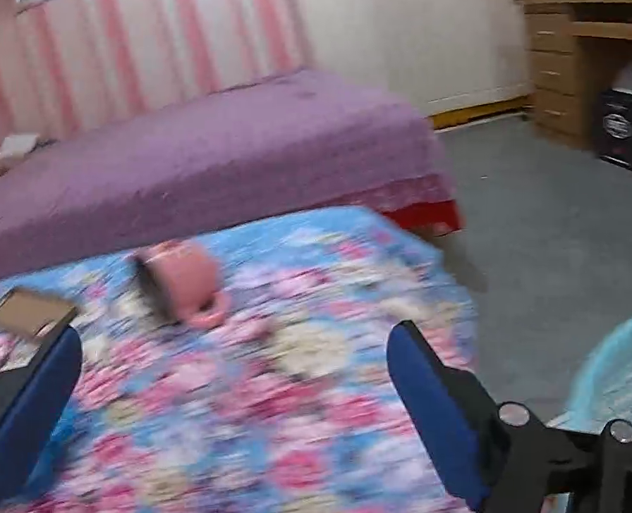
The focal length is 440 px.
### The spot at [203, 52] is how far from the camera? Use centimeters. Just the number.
260.9

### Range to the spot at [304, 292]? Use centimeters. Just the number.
40.5

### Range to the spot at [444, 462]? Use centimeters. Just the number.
8.2

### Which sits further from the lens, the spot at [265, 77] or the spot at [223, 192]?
spot at [265, 77]

